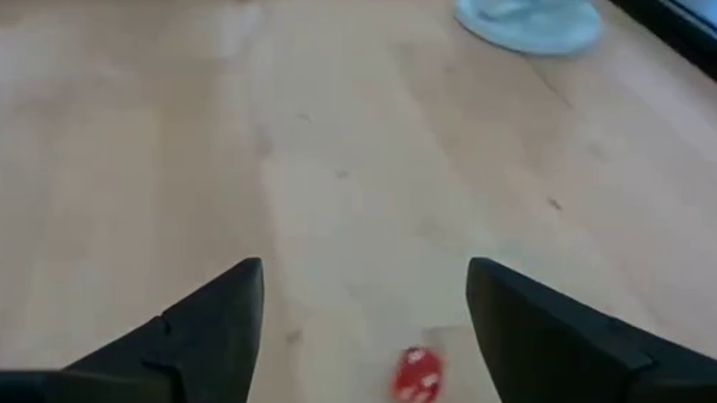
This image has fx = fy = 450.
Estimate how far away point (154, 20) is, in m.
0.30
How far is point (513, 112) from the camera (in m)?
0.26
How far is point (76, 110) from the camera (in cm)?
23.4
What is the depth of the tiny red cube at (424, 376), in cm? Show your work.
Physical size ≈ 1.6 cm
Opposite edges: (393, 376), (443, 376)
Size in the image = 443 - 393 = 50 px
Depth = focal length · physical size / size in the image = 450 · 1.6 / 50 = 14.4 cm
